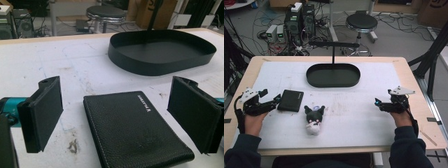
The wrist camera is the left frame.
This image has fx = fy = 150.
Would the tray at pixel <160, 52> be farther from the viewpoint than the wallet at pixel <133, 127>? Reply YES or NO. YES
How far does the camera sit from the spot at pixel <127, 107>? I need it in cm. 20.5
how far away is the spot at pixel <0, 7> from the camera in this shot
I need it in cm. 131.5
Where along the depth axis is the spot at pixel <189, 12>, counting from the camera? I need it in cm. 216.7
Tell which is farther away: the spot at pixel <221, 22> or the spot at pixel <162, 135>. spot at pixel <221, 22>
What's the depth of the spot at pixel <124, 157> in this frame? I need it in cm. 15.0
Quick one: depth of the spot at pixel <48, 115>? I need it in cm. 7.9
